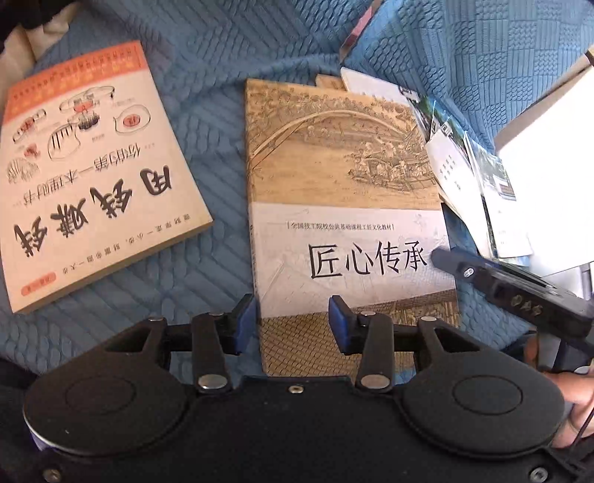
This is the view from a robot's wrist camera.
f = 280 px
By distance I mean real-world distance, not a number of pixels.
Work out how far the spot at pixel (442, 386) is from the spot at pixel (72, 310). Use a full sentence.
Taking depth into account, the spot at pixel (442, 386) and the spot at pixel (72, 310) are 188 millimetres apart.

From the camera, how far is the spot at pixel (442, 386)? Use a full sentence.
The spot at pixel (442, 386) is at a depth of 52 millimetres.

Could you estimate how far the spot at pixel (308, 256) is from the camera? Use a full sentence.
From the lens, the spot at pixel (308, 256) is about 191 millimetres away.

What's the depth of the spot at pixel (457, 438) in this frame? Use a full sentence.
As far as I can tell, the spot at pixel (457, 438) is 35 millimetres from the camera.

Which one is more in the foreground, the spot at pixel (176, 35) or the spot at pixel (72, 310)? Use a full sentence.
Comparing how far the spot at pixel (176, 35) and the spot at pixel (72, 310) are from the camera, the nearer is the spot at pixel (72, 310).

